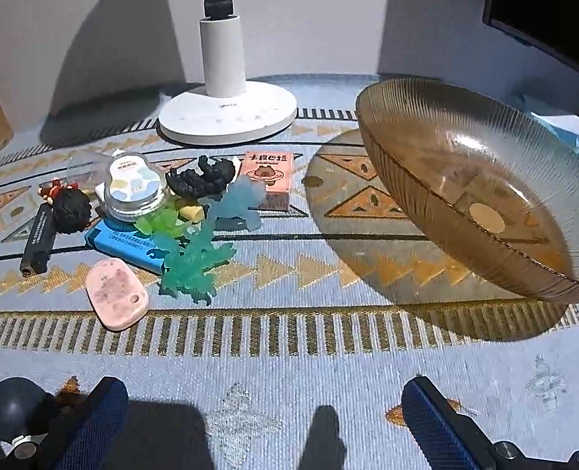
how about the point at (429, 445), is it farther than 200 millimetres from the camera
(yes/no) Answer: no
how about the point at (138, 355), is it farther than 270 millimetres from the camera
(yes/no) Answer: no
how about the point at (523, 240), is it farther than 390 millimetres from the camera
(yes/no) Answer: no
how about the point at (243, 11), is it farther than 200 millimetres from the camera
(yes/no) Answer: yes
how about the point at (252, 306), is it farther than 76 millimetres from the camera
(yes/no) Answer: yes
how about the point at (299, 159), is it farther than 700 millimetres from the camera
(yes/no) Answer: no
